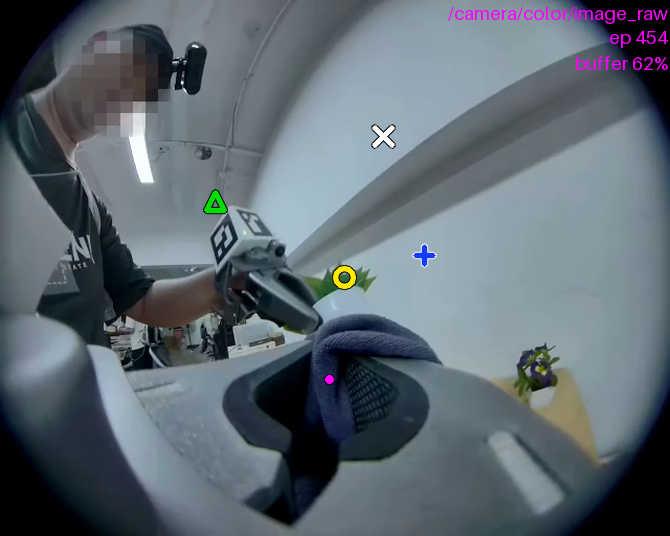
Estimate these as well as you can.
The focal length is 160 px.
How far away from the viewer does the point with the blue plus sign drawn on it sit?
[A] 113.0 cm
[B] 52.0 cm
B
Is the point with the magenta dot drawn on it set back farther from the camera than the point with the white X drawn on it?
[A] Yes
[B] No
B
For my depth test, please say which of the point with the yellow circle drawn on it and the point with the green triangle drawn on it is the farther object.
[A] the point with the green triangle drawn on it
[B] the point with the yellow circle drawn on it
A
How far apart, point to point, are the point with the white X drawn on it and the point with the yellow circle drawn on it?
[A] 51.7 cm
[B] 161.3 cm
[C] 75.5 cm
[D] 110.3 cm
A
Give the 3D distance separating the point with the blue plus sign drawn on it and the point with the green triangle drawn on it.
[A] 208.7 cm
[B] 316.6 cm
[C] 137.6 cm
B
